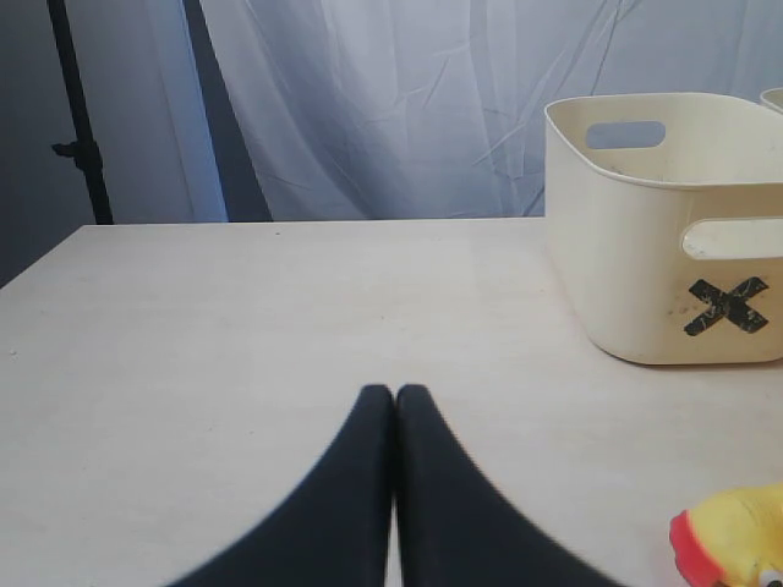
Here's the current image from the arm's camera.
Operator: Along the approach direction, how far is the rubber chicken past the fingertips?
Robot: Around 116 mm
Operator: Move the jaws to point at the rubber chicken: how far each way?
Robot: Right by 153 mm / down by 144 mm
